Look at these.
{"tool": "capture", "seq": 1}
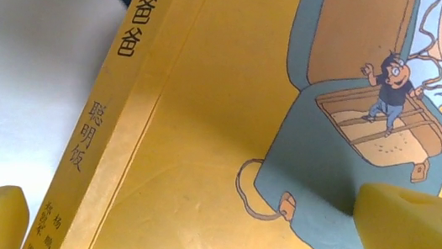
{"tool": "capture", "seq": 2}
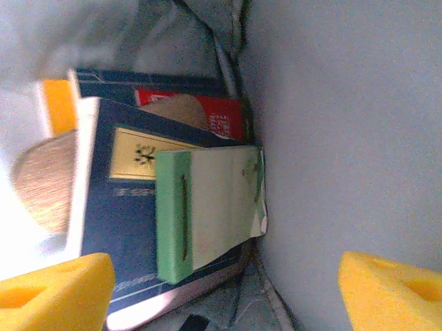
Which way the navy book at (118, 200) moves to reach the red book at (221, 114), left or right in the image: right.
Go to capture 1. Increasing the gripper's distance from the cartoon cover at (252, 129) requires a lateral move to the left.
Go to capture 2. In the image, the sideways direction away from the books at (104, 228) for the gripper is right.
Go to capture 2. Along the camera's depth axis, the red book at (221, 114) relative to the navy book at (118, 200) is farther.
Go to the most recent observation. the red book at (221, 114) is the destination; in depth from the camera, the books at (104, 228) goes farther
